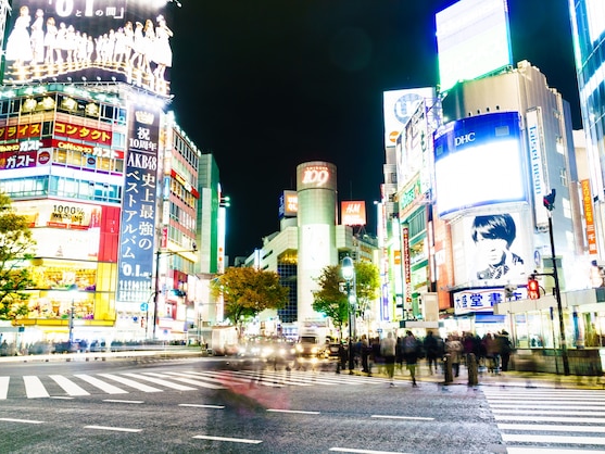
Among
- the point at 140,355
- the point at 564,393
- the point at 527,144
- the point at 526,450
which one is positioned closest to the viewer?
the point at 526,450

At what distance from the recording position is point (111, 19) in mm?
67165

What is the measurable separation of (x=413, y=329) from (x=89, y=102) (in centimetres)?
4800

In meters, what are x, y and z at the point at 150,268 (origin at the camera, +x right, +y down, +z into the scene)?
(-18.77, 5.17, 62.52)

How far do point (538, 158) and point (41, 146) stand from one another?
54.0m

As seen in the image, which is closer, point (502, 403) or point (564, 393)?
point (502, 403)

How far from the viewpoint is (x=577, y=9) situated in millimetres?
44295

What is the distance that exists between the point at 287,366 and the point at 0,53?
59091mm

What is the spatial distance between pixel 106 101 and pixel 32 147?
10815 millimetres

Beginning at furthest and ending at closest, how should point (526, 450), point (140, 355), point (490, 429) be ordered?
point (140, 355)
point (490, 429)
point (526, 450)

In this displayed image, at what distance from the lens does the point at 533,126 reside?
1879 inches

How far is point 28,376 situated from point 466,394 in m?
15.7

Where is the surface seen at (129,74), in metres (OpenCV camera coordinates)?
(-22.66, -20.01, 66.40)

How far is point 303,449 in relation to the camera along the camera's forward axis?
6.75 m

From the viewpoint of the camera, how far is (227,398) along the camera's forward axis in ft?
42.2

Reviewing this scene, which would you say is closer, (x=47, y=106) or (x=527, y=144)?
(x=527, y=144)

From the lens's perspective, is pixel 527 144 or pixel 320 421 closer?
pixel 320 421

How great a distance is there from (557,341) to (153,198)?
5113 cm

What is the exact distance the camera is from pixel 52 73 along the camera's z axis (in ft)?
213

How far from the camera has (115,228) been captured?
62201 millimetres

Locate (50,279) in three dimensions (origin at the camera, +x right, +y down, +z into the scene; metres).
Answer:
(-29.65, 6.20, 59.40)

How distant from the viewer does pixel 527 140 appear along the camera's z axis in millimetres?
48002

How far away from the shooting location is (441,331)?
55.9 meters
